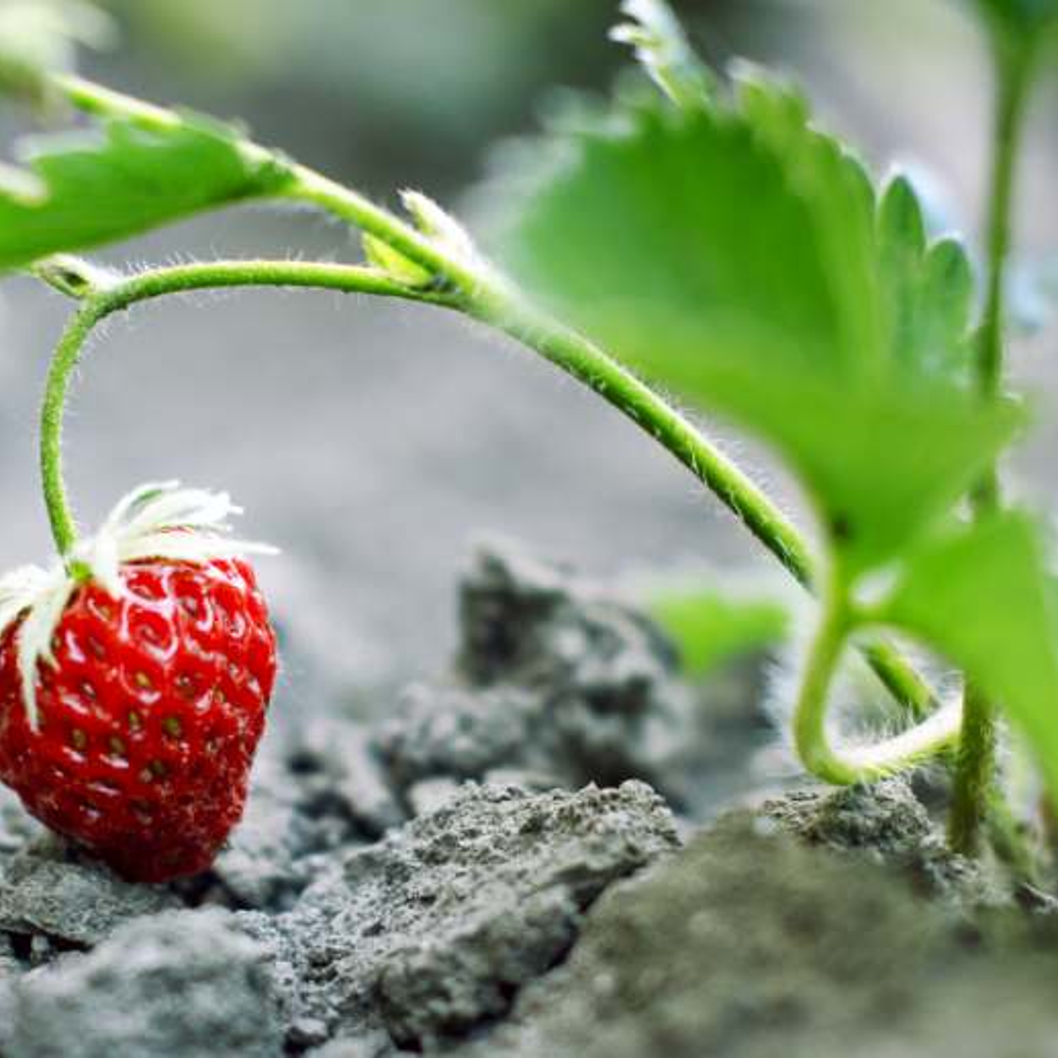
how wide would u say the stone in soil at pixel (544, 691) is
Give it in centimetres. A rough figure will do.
3 centimetres
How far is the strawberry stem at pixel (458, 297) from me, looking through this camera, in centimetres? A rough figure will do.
21 centimetres
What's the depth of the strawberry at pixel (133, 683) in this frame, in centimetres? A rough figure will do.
21 centimetres
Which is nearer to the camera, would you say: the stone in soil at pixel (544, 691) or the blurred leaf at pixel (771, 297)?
The blurred leaf
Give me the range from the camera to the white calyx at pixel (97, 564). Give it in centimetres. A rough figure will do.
21 centimetres
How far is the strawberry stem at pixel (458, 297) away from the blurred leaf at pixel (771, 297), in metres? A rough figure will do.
0.04 metres
